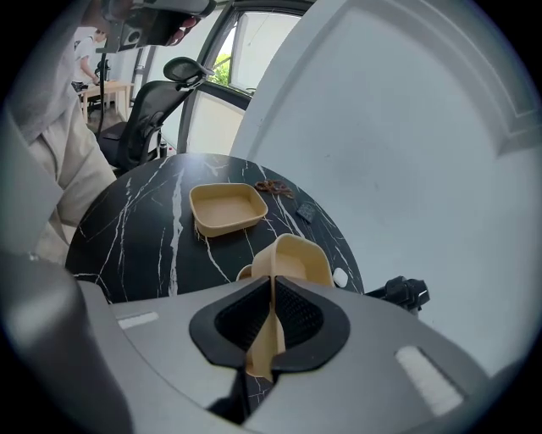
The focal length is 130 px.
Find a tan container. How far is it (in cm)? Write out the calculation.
Pixel: (223, 208)
Opposite edges: (194, 214), (259, 196)
Size in the image = √((259 − 194)² + (214 − 196)²) = 67 px
Physical size ≈ 16.3 cm
Depth = focal length × physical size ÷ size in the image = 130 × 16.3 ÷ 67 = 31.6 cm
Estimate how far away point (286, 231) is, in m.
0.353
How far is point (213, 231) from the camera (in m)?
0.227
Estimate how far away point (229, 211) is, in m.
0.301
